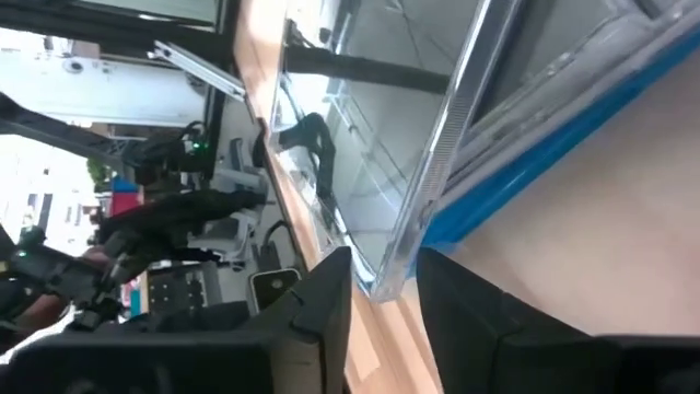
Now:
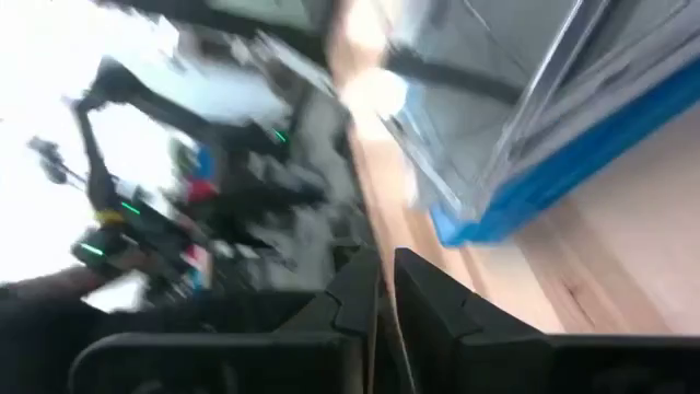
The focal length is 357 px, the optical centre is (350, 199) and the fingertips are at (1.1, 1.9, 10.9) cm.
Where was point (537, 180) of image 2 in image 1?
[457, 211]
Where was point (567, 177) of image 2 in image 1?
[481, 209]
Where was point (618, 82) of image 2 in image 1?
[514, 132]
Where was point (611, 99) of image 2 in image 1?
[514, 146]
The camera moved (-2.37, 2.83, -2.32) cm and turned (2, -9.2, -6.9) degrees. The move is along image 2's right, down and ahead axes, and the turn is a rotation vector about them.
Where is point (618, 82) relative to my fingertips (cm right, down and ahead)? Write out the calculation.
Match in image 1: (514, 132)
Lens distortion: small
With the camera's turn undone = (514, 132) rotated by (-2, 9.2, 6.9) degrees = (595, 165)
Parallax in y = 165 − 82 = 83 px
Pixels from centre = 165 − 199 = -34 px
Depth = (focal length × move down − pixels from centre × move ahead) ÷ parallax = (357 × 2.83 − (-34) × (-2.32)) ÷ 83 = (1010.31 − 78.88) ÷ 83 = 931.43 ÷ 83 = 11.2 cm
Right of the camera = (x − centre x) × depth ÷ focal length = (618 − 350) × 11.2 ÷ 357 = 8.4 cm
Down from the camera = (y − centre y) × depth ÷ focal length = (82 − 199) × 11.2 ÷ 357 = -3.7 cm
From the fingertips = (right, down, depth) − fingertips = (8.4, -3.7, 11.2) − (1.1, 1.9, 10.9) = (7.3, -5.6, 0.3) cm
Between the fingers? no
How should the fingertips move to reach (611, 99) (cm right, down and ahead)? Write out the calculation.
Match in image 1: (514, 146)
Lens distortion: small
With the camera's turn undone = (514, 146) rotated by (-2, 9.2, 6.9) degrees = (594, 180)
Parallax in y = 180 − 99 = 81 px
Pixels from centre = 180 − 199 = -19 px
Depth = (focal length × move down − pixels from centre × move ahead) ÷ parallax = (357 × 2.83 − (-19) × (-2.32)) ÷ 81 = (1010.31 − 44.08) ÷ 81 = 966.23 ÷ 81 = 11.9 cm
Right of the camera = (x − centre x) × depth ÷ focal length = (611 − 350) × 11.9 ÷ 357 = 8.7 cm
Down from the camera = (y − centre y) × depth ÷ focal length = (99 − 199) × 11.9 ÷ 357 = -3.3 cm
From the fingertips = (right, down, depth) − fingertips = (8.7, -3.3, 11.9) − (1.1, 1.9, 10.9) = (7.6, -5.2, 1.0) cm
Between the fingers? no
